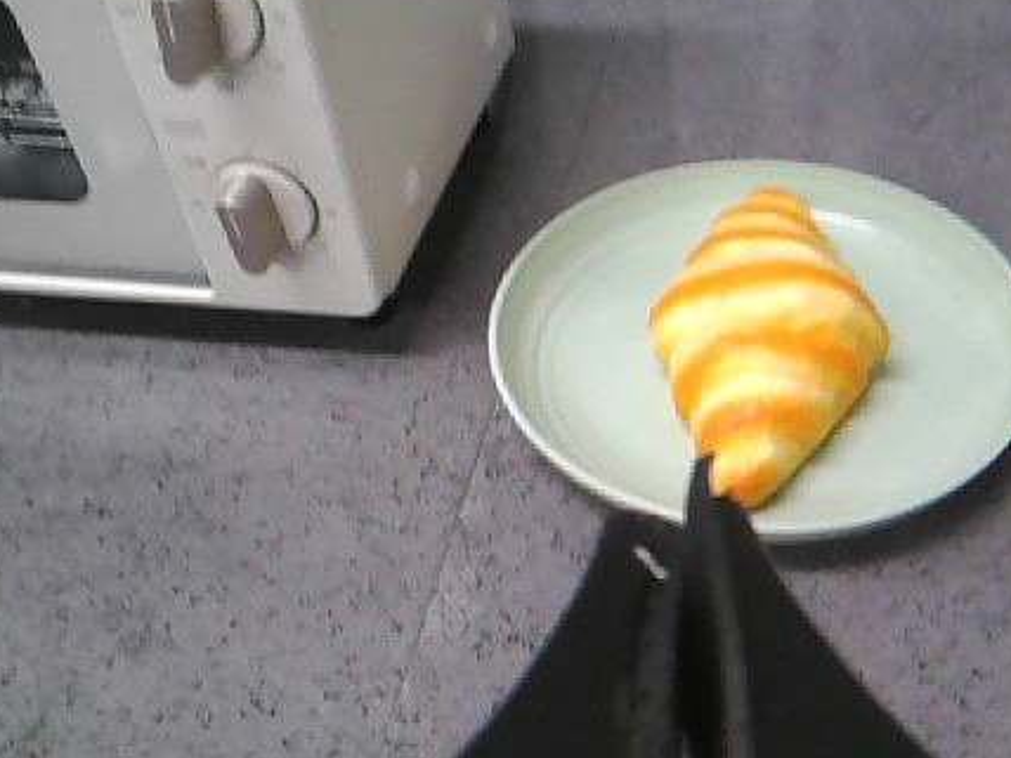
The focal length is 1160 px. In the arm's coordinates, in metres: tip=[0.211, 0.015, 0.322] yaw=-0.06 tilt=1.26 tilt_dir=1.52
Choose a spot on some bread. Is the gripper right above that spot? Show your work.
Bread: at (771, 336)
Going straight down, the gripper lands: below the picture
Gap right in the picture ≈ 0.026 m
Gap up in the picture ≈ 0.220 m
Picture right, in the arm's axes = (cos(yaw), sin(yaw)) = (cos(-0.06), sin(-0.06)) = (0.998, -0.060)
Picture up, in the arm's axes = (-sin(yaw), cos(yaw)) = (0.060, 0.998)
Move = gap right * picture right + gap up * picture up = 0.026 * (0.998, -0.060) + 0.220 * (0.060, 0.998) = (0.039, 0.218) m
New position = tip + move = (0.211, 0.015) + (0.039, 0.218) = (0.250, 0.233) m
Length of the move = sqrt(0.039^2 + 0.218^2) = 0.221 m
Lined up (within 0.02 m)? 0.221 >= 0.02, so no
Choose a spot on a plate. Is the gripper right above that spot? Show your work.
Plate: at (582, 379)
Going straight down, the gripper lands: below the picture
Gap right in the picture ≈ -0.042 m
Gap up in the picture ≈ 0.243 m
Picture right, in the arm's axes = (cos(yaw), sin(yaw)) = (cos(-0.06), sin(-0.06)) = (0.998, -0.060)
Picture up, in the arm's axes = (-sin(yaw), cos(yaw)) = (0.060, 0.998)
Move = gap right * picture right + gap up * picture up = -0.042 * (0.998, -0.060) + 0.243 * (0.060, 0.998) = (-0.027, 0.245) m
New position = tip + move = (0.211, 0.015) + (-0.027, 0.245) = (0.184, 0.260) m
Length of the move = sqrt((-0.027)^2 + 0.245^2) = 0.246 m
Lined up (within 0.02 m)? 0.246 >= 0.02, so no
